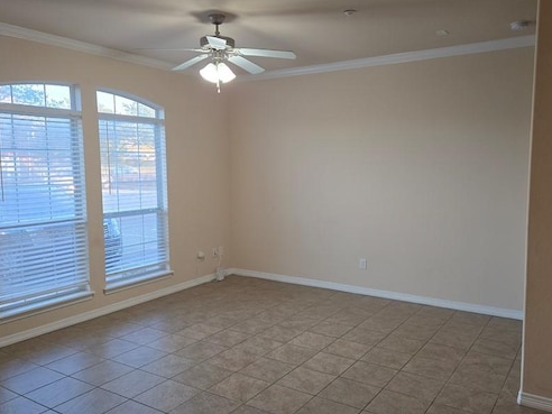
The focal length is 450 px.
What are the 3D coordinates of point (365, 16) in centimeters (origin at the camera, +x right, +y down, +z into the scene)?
(70, -150, 348)

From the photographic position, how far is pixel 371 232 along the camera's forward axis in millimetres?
5227

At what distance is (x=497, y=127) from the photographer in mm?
4349

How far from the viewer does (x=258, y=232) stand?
616 cm

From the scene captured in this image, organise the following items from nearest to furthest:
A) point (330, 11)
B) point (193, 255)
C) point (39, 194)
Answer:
point (330, 11)
point (39, 194)
point (193, 255)

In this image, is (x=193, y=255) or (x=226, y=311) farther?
(x=193, y=255)

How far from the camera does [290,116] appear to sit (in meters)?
5.72

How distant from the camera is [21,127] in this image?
4139mm

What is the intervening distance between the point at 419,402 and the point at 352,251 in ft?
8.38

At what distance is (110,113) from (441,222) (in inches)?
146

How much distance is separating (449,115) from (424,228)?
124 centimetres

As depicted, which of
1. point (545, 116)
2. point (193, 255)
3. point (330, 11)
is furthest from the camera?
point (193, 255)

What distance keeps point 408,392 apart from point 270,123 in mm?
3802

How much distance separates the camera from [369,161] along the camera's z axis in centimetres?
516

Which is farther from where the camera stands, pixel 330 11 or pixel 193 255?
pixel 193 255

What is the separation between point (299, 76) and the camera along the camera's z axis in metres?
5.56

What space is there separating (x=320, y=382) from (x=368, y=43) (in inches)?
122

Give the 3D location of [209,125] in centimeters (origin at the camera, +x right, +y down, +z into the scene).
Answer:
(-87, -108, 595)

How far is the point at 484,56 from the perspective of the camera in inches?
171

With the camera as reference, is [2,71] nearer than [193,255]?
Yes

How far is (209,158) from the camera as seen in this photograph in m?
5.98

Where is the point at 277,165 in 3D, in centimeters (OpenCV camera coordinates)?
(3, -55, 590)

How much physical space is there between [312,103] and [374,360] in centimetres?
318
